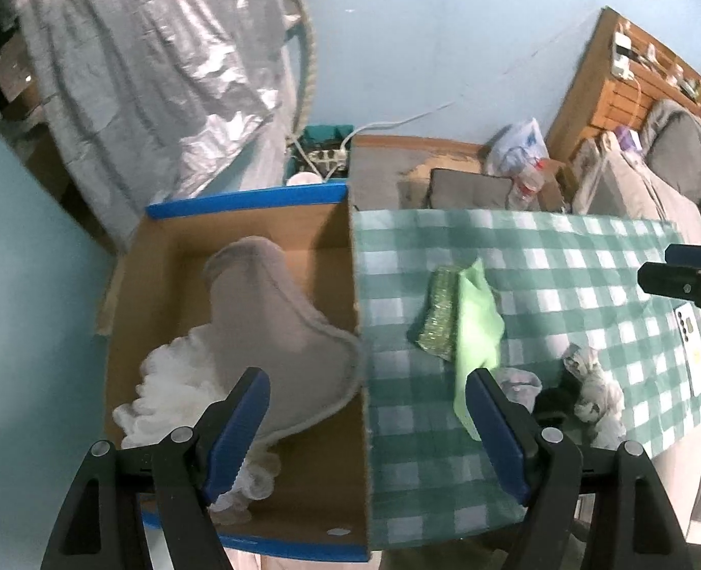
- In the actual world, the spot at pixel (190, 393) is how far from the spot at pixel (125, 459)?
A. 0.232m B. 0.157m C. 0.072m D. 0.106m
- B
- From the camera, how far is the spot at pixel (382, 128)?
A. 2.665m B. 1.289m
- B
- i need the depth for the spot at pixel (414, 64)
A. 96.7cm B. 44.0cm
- A
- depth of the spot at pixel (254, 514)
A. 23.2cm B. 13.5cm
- A
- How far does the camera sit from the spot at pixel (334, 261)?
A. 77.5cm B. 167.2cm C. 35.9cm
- C
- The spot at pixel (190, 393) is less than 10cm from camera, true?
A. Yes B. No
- B
